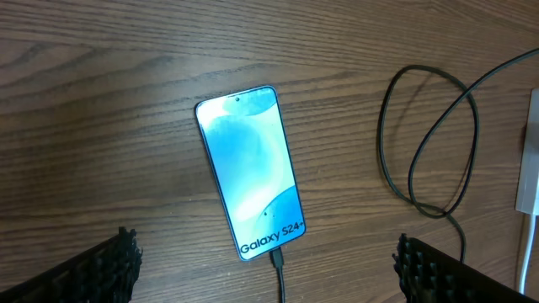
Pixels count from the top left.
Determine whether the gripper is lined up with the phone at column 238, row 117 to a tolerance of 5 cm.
yes

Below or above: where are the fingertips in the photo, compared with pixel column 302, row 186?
below

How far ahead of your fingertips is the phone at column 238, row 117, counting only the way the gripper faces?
6.3 in

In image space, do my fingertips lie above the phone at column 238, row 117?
no

